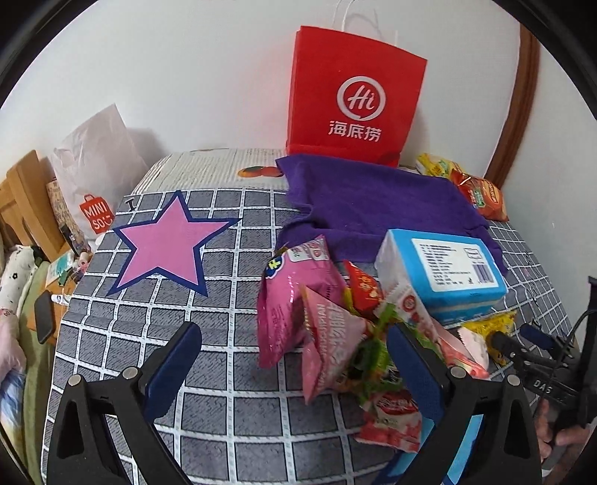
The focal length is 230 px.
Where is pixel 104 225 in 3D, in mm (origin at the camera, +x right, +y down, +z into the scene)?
(-417, -74, 371)

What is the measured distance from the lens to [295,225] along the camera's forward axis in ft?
0.78

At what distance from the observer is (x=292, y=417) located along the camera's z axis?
0.14 meters

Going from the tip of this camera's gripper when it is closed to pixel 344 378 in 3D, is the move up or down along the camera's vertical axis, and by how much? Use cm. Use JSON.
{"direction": "down", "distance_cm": 5.4}

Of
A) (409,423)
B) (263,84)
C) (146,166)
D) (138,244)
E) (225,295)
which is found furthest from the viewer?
(146,166)

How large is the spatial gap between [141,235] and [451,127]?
2.403ft

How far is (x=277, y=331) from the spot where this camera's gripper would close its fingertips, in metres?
0.03

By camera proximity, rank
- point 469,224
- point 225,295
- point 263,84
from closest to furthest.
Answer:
point 225,295 < point 469,224 < point 263,84

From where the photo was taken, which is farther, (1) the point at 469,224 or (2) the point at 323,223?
(1) the point at 469,224

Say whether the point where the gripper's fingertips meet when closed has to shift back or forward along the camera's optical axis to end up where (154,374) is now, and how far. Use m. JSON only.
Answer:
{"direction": "back", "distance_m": 0.067}

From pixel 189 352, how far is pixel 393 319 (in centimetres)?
12.5

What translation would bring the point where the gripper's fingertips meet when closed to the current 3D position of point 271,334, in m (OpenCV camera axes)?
(-0.016, 0.019, 0.027)

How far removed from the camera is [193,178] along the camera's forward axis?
1.181 feet

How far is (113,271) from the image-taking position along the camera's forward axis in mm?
213

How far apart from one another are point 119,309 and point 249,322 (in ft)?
0.46

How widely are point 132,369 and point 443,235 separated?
28.8 centimetres

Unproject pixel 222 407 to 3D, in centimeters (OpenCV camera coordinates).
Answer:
(-5.6, 11.5, 14.5)

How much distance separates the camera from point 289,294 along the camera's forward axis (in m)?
0.16

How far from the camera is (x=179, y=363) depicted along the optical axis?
3.20 inches

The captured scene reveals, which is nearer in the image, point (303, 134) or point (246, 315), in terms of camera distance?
point (246, 315)

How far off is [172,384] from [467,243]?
303 mm

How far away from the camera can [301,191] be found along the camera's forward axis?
0.29 meters

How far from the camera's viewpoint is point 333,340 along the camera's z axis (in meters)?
0.14

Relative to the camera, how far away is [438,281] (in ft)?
0.58

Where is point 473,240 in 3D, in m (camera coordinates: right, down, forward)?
(0.228, -0.024, 0.226)

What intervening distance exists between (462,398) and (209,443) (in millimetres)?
166
